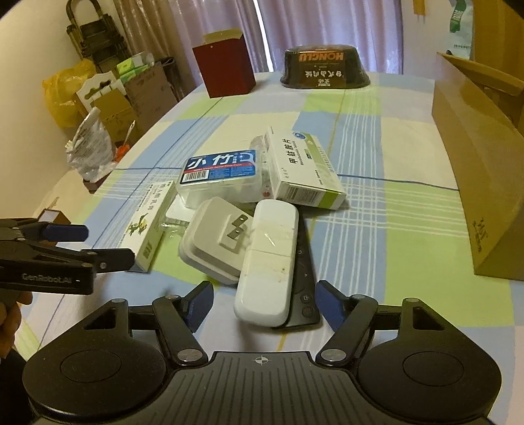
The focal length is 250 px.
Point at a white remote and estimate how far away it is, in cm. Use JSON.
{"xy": [262, 296], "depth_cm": 16.9}
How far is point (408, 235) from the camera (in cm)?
20.9
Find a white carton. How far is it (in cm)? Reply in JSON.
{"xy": [142, 235], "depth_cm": 24.6}
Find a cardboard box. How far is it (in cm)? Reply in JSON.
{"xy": [222, 58], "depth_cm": 44.7}
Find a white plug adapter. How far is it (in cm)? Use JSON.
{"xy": [215, 239], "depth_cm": 19.4}
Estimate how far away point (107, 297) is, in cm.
23.2
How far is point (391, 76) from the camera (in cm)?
47.2
